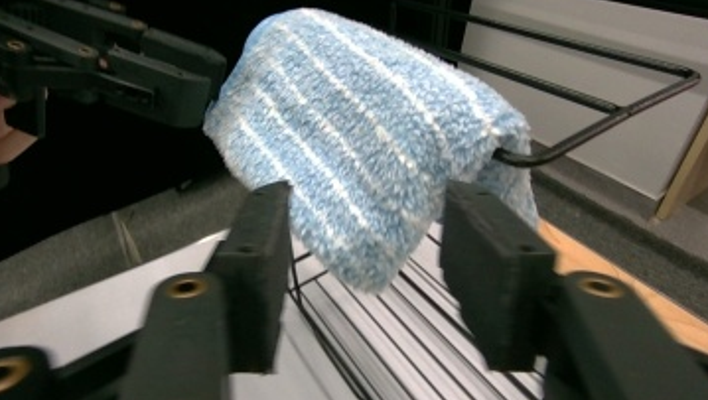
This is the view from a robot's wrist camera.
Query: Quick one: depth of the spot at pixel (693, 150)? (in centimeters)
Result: 120.9 centimeters
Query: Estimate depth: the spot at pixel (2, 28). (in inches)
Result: 6.1 inches
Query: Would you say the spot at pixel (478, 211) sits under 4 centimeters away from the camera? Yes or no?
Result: No
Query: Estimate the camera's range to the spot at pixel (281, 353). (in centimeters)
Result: 37.9 centimeters
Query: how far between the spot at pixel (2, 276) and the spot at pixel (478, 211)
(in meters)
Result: 1.655 meters
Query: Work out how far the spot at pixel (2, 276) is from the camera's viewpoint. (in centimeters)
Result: 128.0 centimeters
